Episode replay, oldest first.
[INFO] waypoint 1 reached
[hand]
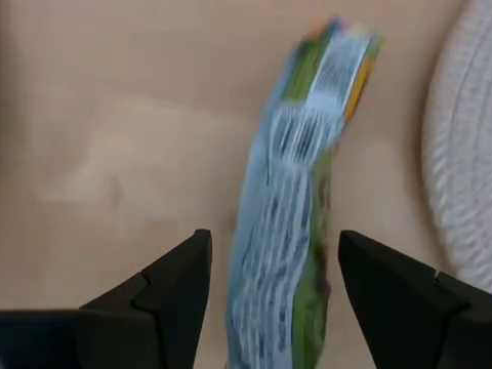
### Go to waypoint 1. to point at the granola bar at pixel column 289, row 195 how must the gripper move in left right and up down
0.3 cm to the right / 1.9 cm up

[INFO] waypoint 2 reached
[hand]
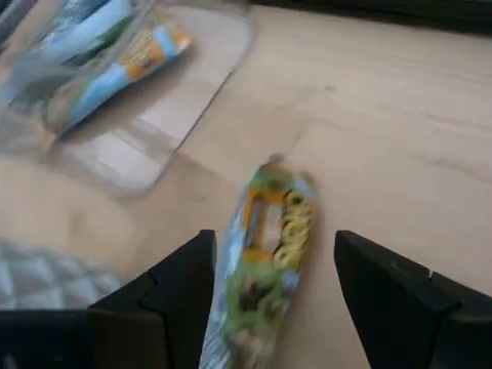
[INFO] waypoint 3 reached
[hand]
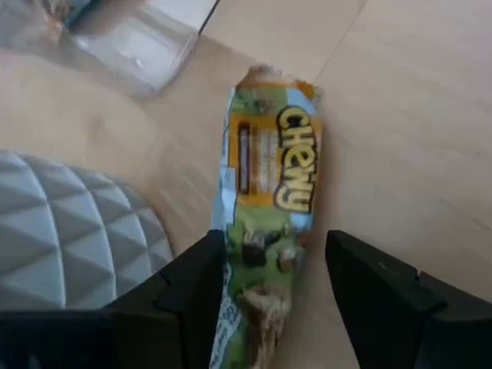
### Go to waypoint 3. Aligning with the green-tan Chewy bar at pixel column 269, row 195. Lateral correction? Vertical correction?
0.2 cm to the left / 1.5 cm up

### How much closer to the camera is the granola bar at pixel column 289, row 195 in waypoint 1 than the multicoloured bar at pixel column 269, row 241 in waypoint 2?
4.4 cm

